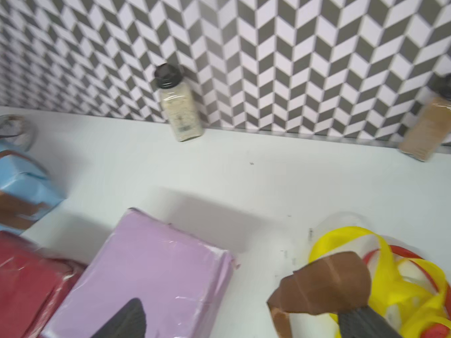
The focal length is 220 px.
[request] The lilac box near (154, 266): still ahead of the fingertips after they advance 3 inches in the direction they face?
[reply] Yes.
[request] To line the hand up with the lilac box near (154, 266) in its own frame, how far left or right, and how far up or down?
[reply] 3.0 inches left and 3.4 inches down.
